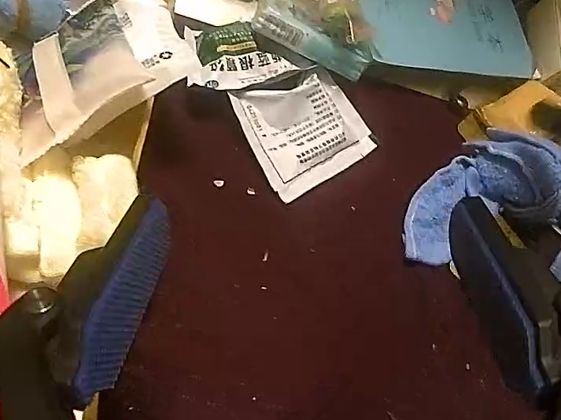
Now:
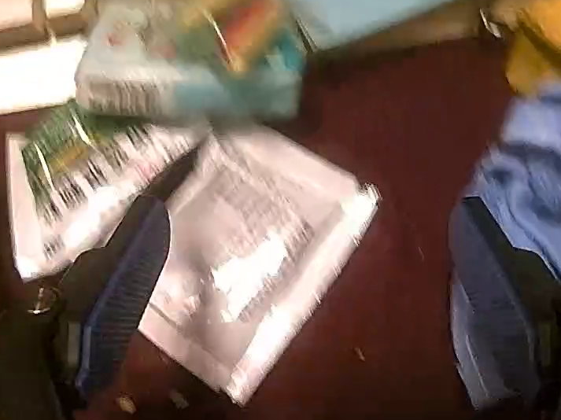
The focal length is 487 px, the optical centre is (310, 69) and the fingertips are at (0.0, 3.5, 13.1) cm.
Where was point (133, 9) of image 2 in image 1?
out of view
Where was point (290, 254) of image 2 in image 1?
[331, 144]
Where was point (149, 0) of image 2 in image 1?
out of view
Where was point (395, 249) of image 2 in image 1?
[380, 172]
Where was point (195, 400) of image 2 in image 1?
[259, 192]
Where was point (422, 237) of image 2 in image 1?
[397, 175]
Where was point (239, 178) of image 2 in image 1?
[321, 94]
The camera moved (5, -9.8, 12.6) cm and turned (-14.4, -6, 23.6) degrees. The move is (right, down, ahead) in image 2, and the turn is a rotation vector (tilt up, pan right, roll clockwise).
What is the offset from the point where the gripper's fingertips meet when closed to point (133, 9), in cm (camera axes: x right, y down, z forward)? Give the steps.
Match in image 1: out of view, so can't triangulate
Depth by eye: about 17.1 cm
Right of the camera: about -6.6 cm
Down from the camera: about -2.2 cm
From the fingertips = (right, down, depth) - fingertips = (-6.6, -2.2, 17.1) - (0.0, 3.5, 13.1) = (-6.6, -5.7, 4.0) cm
Between the fingers? no
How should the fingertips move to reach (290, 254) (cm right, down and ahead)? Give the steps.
Match in image 1: (331, 144)
Lens distortion: small
Without the rotation = (331, 144) rotated by (14.4, 6, -23.6) degrees = (385, -1)
Parallax in y = -1 - 254 = -255 px
Pixels from centre = -1 - 69 = -70 px
Depth = (focal length * move down - pixels from centre * move ahead) / parallax = (487 * (-9.8) - (-70) * 12.6) / (-255) = (-4772.6 - (-882)) / (-255) = -3890.6 / (-255) = 15.3 cm
Right of the camera: about -0.6 cm
Down from the camera: about 6.1 cm
From the fingertips = (right, down, depth) - fingertips = (-0.6, 6.1, 15.3) - (0.0, 3.5, 13.1) = (-0.6, 2.6, 2.2) cm
Between the fingers? no
